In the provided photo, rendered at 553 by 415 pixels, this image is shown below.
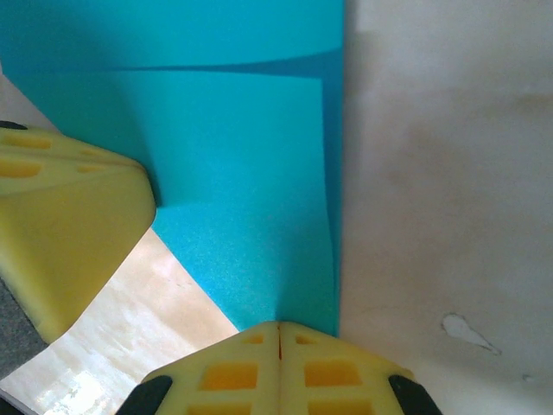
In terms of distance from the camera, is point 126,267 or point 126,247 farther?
point 126,267

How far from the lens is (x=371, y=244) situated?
0.229 ft

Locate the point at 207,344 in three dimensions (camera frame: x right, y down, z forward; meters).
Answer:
(-0.023, 0.044, 0.112)

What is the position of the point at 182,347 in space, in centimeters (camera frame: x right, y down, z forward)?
(-3.3, 4.8, 12.0)

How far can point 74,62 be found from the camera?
8.4cm

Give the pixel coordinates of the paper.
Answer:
(242,173)

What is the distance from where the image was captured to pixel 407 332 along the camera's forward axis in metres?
0.07

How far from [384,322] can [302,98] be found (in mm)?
52

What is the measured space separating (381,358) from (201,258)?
5.2cm

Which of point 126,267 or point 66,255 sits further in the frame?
point 126,267

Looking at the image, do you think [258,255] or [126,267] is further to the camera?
[126,267]

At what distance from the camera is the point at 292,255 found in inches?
3.08

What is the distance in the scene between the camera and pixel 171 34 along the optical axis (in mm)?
69

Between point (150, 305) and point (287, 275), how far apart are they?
6.2cm

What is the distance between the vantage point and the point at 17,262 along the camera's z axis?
0.197 ft

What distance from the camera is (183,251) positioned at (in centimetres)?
9.7

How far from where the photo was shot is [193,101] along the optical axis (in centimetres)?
7.3

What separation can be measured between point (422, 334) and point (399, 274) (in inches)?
0.61
